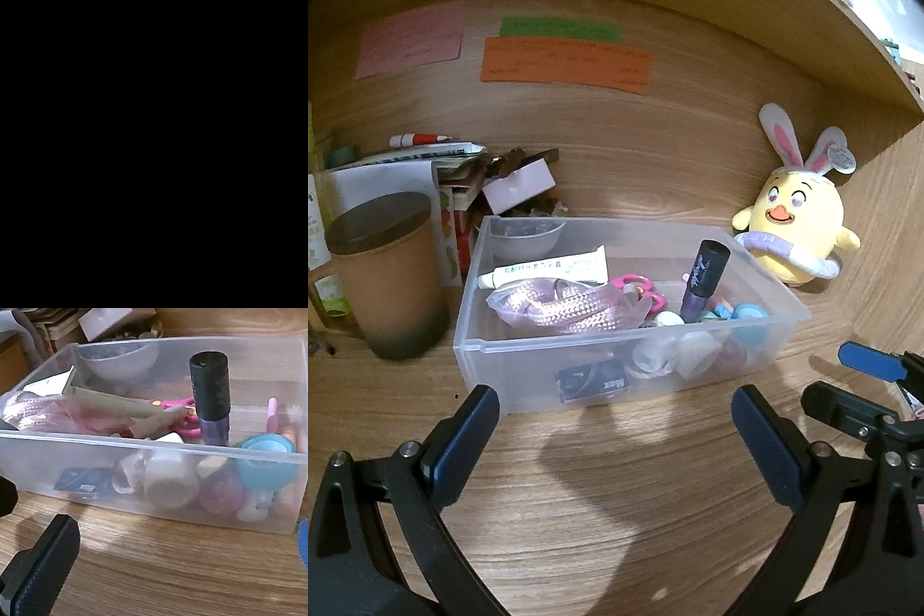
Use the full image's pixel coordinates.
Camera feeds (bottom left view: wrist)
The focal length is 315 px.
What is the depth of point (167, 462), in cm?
17.6
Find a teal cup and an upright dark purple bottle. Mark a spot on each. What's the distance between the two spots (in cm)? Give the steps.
Teal cup: at (267, 464), depth ≈ 15.8 cm
Upright dark purple bottle: at (212, 401), depth ≈ 21.0 cm
Difference in the image plane ≈ 4.6 cm
Depth difference = 21.0 − 15.8 = 5.2 cm
Distance = √(difference in the image plane² + depth difference²) = √(4.6² + 5.2²) = 6.9 cm
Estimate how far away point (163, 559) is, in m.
0.195
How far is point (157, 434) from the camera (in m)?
0.282
